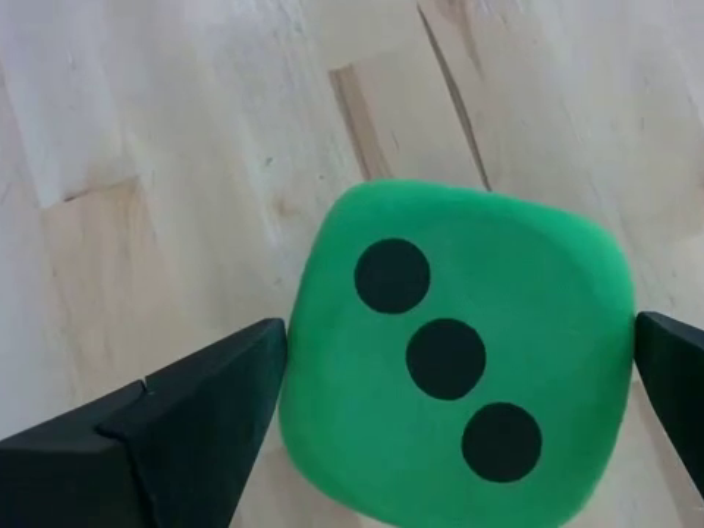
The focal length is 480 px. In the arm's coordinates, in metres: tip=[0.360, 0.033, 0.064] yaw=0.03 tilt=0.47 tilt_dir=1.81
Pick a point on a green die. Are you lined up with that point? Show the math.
Green die: pixel (458, 345)
Where the gripper would land: (472, 342)
Gap right in the picture ≈ -0.003 m
Gap up in the picture ≈ -0.001 m
Picture right, in the arm's axes = (cos(yaw), sin(yaw)) = (cos(0.03), sin(0.03)) = (1.000, 0.030)
Picture up, in the arm's axes = (-sin(yaw), cos(yaw)) = (-0.030, 1.000)
Move = gap right · picture right + gap up · picture up = -0.003 · (1.000, 0.030) + (-0.001) · (-0.030, 1.000) = (-0.003, -0.001) m
New position = tip + move = (0.360, 0.033) + (-0.003, -0.001) = (0.357, 0.032) m
Length of the move = √((-0.003)² + (-0.001)²) = 0.003 m
Lined up (within 0.02 m)? 0.003 < 0.02, so yes
